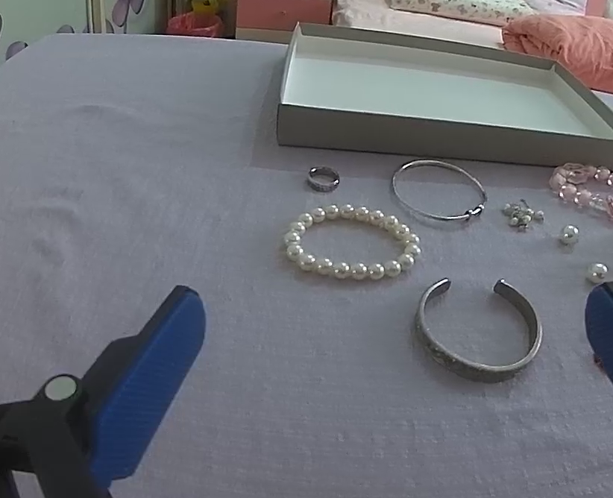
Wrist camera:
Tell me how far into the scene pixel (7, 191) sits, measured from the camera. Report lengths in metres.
Roughly 0.277 metres.

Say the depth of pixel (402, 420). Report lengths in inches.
Approximately 7.5 inches.

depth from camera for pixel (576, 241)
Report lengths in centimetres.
Looks like 27.3 centimetres.

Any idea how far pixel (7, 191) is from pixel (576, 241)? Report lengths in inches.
I'd say 15.7 inches.

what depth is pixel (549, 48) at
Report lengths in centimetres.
About 114.8 centimetres from the camera.

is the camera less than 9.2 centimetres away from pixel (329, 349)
No

